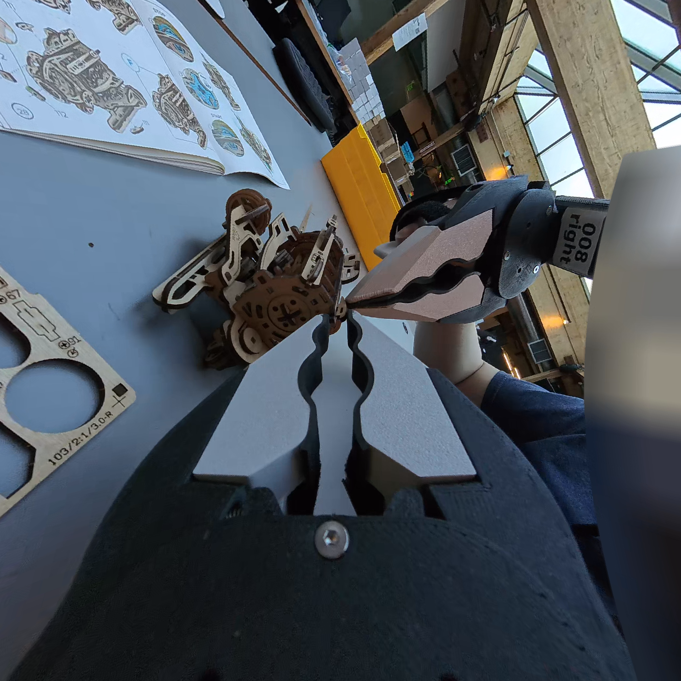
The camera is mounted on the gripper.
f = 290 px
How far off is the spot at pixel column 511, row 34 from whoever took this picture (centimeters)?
475.3 centimeters
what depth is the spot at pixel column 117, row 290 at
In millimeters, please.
134 millimeters
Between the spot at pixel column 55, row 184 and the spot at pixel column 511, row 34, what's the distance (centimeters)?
744.2 centimeters
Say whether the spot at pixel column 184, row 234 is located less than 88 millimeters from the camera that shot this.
no
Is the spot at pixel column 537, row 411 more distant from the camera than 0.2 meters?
yes
